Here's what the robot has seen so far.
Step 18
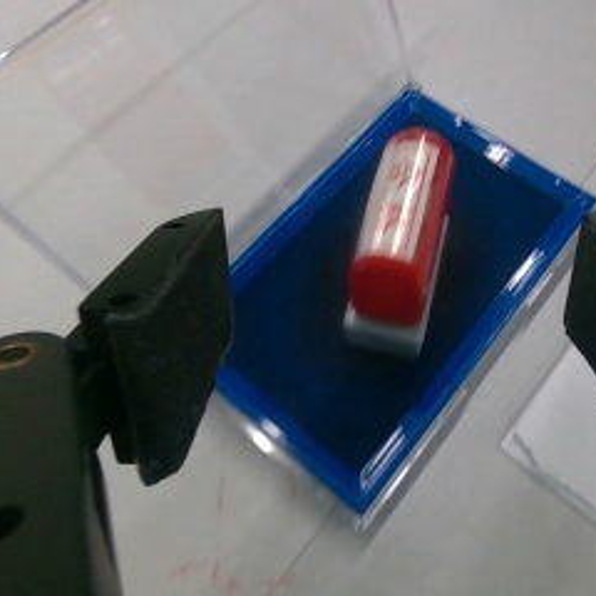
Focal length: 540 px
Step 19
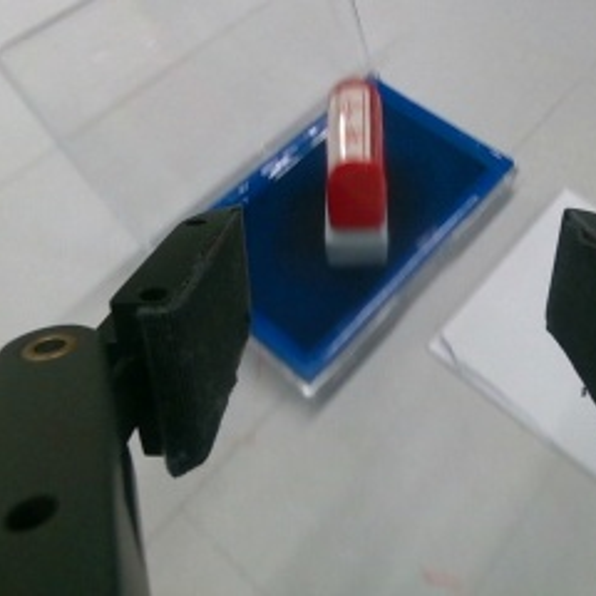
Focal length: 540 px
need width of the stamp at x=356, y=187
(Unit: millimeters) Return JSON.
{"estimate_mm": 21}

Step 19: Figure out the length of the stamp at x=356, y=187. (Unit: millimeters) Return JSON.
{"estimate_mm": 68}

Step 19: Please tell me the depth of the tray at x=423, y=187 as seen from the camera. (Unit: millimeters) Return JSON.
{"estimate_mm": 231}

